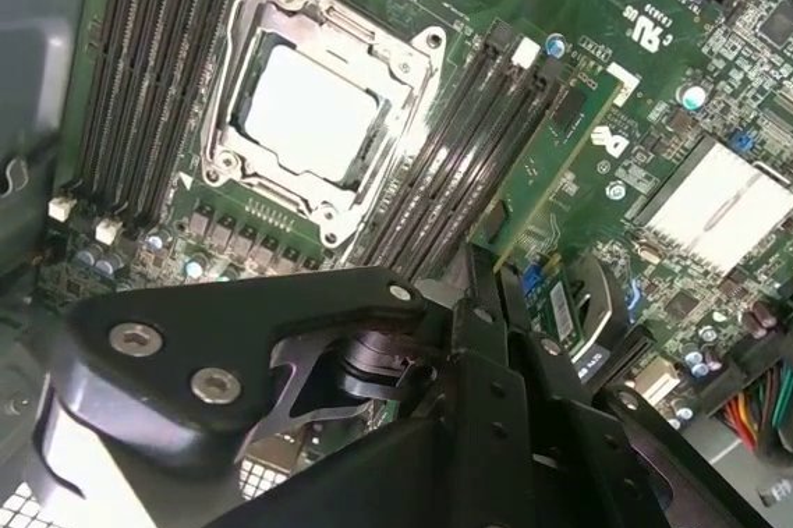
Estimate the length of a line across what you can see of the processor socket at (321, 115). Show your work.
Real size ≈ 8.1 cm
Opposite edges: (216, 78), (414, 148)
Apparent size = sqrt((414 - 216)^2 + (148 - 78)^2) = 210 px
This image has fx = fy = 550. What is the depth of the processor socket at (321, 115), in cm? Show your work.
Distance = focal length * real size / apparent size = 550 * 8.1 / 210 = 21.2 cm
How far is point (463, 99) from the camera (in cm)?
21.0
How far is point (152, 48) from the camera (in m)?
0.208
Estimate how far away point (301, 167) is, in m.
0.226
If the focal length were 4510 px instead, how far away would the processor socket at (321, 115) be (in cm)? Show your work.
Distance = focal length * real size / apparent size = 4510 * 8.1 / 210 = 174.0 cm
